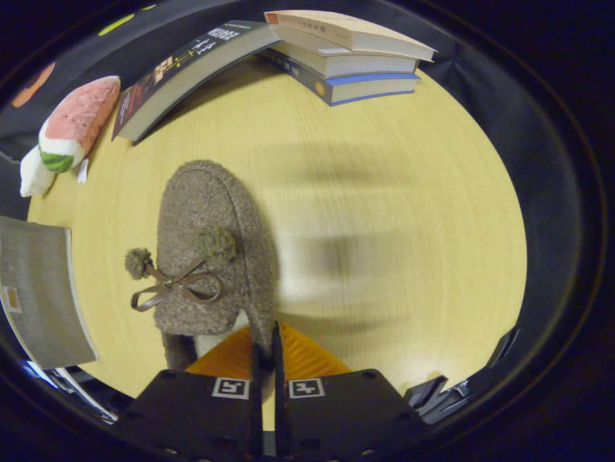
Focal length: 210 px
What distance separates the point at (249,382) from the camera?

about 5.9 centimeters

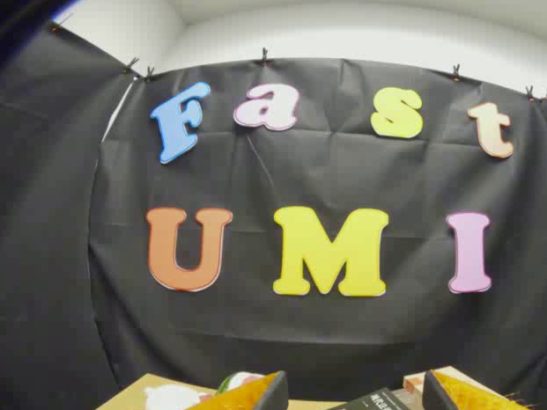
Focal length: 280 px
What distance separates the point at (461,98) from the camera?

about 95.6 centimeters

